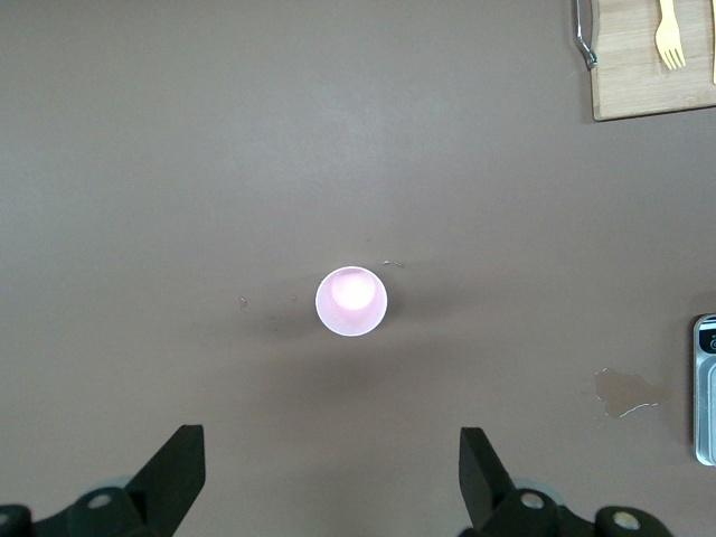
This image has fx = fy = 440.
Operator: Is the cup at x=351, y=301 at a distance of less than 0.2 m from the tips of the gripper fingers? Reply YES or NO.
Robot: NO
